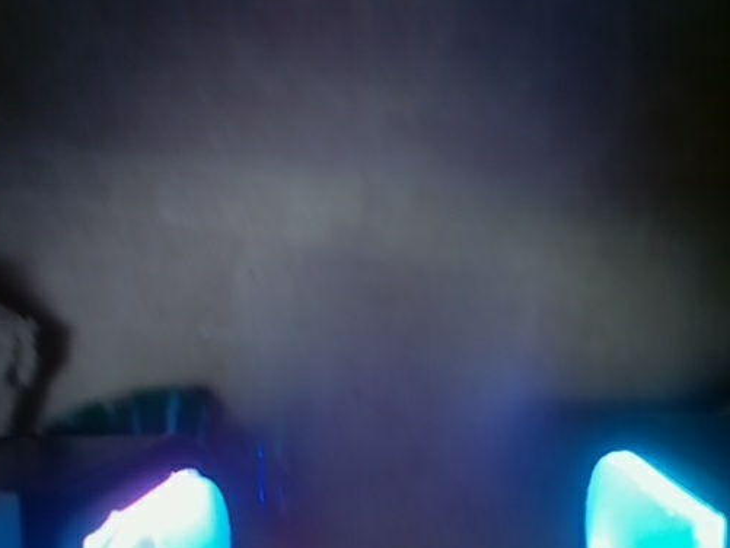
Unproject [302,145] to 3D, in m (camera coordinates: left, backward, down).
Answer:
(0.009, -0.073, -0.019)

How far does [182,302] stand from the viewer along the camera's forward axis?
7.4 centimetres

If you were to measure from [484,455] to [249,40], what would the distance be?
0.240 feet

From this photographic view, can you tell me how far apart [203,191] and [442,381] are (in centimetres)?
4.7

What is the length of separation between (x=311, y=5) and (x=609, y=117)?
0.048m

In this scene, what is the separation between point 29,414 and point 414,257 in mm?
66

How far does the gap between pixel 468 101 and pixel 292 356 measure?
0.153 feet

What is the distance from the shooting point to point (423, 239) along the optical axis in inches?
2.88

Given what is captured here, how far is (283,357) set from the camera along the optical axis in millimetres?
74

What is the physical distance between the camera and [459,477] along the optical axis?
0.074 meters

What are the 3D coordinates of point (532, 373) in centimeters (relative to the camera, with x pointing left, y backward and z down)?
(-2.6, -7.3, 1.5)

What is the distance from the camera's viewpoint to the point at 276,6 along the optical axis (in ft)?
0.236

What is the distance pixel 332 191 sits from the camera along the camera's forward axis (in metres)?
0.073

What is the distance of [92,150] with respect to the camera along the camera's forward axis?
0.242 feet

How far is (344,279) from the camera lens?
7.4cm

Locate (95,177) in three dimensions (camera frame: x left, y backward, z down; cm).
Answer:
(4.1, -7.4, -1.5)

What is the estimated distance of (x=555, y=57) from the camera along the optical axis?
7.0 cm
